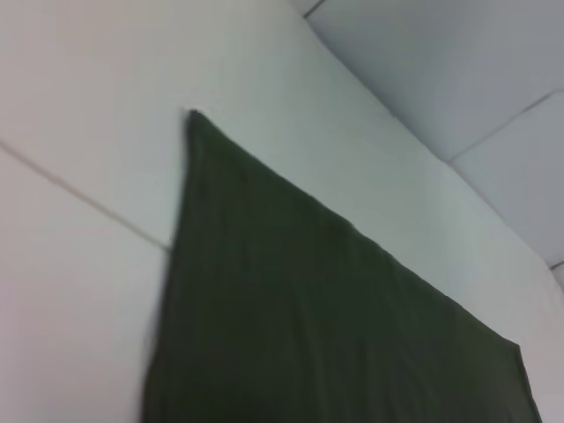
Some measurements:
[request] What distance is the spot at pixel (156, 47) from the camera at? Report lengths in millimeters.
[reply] 446 mm
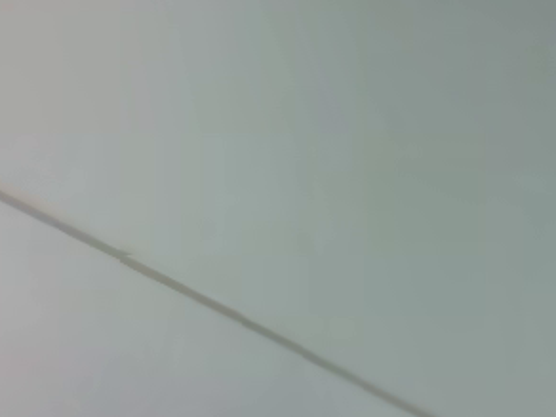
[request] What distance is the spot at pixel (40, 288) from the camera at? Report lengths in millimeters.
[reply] 316 mm
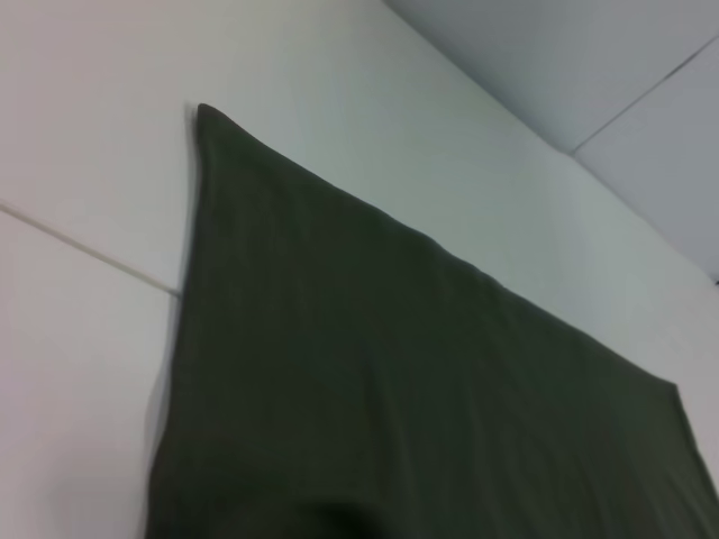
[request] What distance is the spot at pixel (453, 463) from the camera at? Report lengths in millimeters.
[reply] 362 mm
